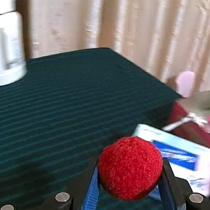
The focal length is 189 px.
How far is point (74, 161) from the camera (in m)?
0.277
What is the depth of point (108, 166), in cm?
9.9
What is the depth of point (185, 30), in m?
1.049
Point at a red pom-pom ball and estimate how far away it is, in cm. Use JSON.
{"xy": [130, 168], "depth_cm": 9.6}
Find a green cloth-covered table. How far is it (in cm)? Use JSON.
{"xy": [4, 125], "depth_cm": 30.7}
